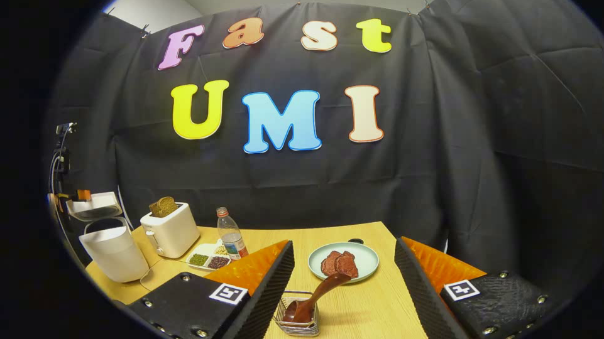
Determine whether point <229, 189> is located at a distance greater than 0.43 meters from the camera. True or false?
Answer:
True
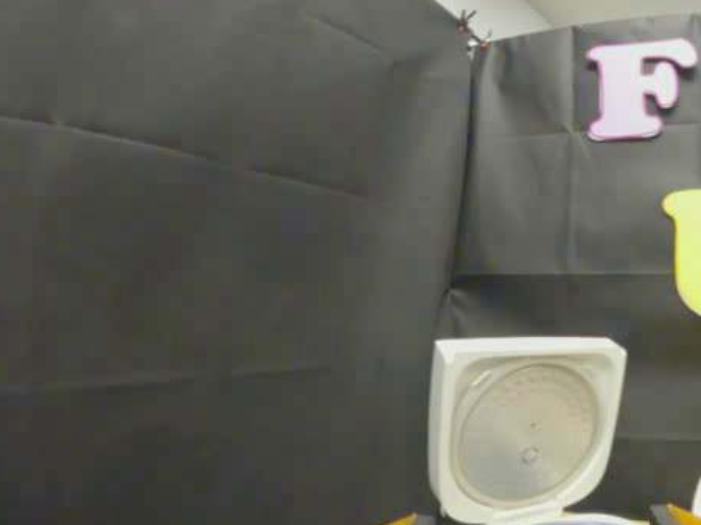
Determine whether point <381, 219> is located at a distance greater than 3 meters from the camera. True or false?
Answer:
False
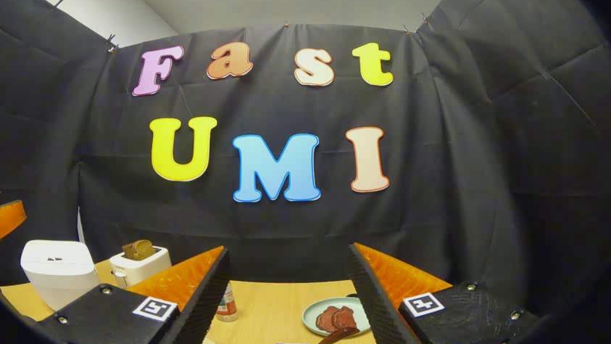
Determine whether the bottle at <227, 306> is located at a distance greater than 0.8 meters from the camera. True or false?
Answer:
False
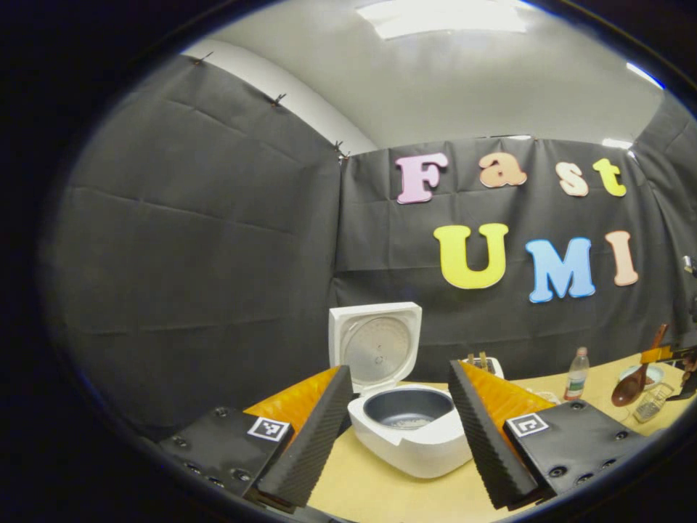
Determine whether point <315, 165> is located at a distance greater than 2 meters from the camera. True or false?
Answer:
False
